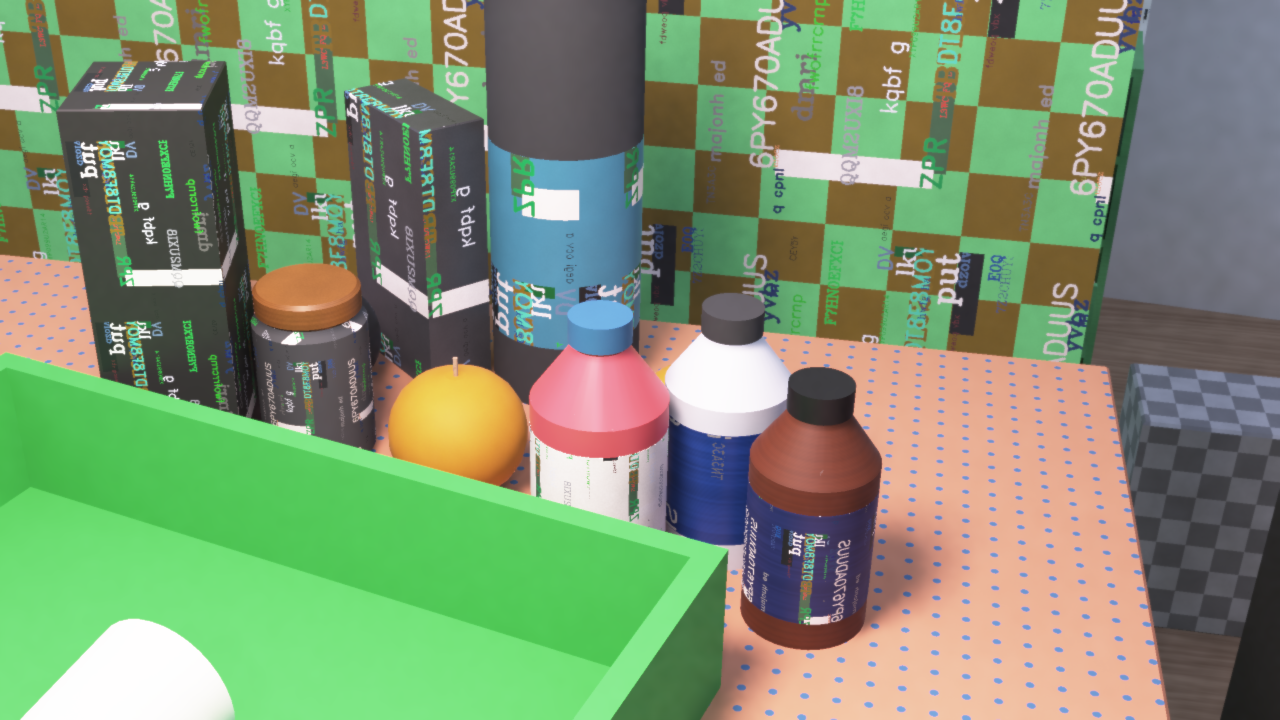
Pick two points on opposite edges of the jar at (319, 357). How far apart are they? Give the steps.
Actual span ~ 5.9 cm
Edges: (255, 362), (370, 354)
Apparent span = sqrt((370 - 255)**2 + (362 - 354)**2) = 115 px
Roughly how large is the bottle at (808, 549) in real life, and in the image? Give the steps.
Actual span ~ 13.3 cm
Edges: (801, 649), (823, 367)
Apparent span = sqrt((823 - 801)**2 + (649 - 367)**2) = 283 px
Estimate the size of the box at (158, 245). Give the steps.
Actual span ~ 16.8 cm
Edges: (138, 61), (175, 397)
Apparent span = sqrt((175 - 138)**2 + (397 - 61)**2) = 338 px
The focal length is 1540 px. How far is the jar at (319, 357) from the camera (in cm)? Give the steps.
Depth = focal length * actual span / apparent span = 1540 * 5.9 / 115 = 79.0 cm
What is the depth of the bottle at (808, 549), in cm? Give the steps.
Depth = focal length * actual span / apparent span = 1540 * 13.3 / 283 = 72.4 cm
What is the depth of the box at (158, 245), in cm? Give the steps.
Depth = focal length * actual span / apparent span = 1540 * 16.8 / 338 = 76.5 cm
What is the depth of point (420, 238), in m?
0.871
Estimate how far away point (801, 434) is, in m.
0.677
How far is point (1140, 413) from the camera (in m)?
2.031
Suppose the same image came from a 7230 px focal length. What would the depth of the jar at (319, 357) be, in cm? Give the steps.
Depth = focal length * actual span / apparent span = 7230 * 5.9 / 115 = 370.9 cm
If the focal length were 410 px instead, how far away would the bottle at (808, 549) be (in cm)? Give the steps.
Depth = focal length * actual span / apparent span = 410 * 13.3 / 283 = 19.3 cm
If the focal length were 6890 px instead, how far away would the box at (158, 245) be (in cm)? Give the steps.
Depth = focal length * actual span / apparent span = 6890 * 16.8 / 338 = 342.5 cm
